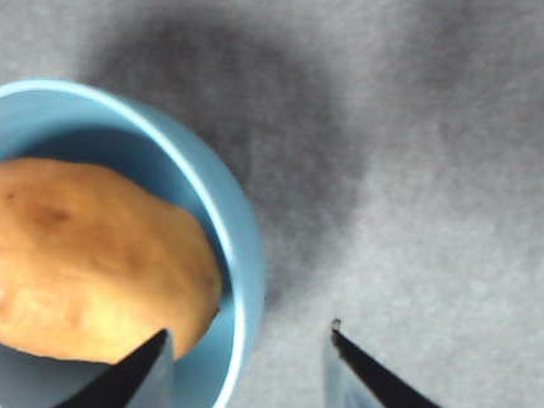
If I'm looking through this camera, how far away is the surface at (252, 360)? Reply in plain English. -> Looking through the camera, the surface at (252, 360) is about 21.8 centimeters away.
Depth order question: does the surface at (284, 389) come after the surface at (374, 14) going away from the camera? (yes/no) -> Yes.
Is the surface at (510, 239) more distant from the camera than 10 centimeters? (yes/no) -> Yes.
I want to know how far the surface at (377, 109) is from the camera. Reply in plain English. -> The scene depth at the surface at (377, 109) is 18.2 centimeters.
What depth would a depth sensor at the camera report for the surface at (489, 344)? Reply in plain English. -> The camera's distance to the surface at (489, 344) comes out to 18.3 centimeters.
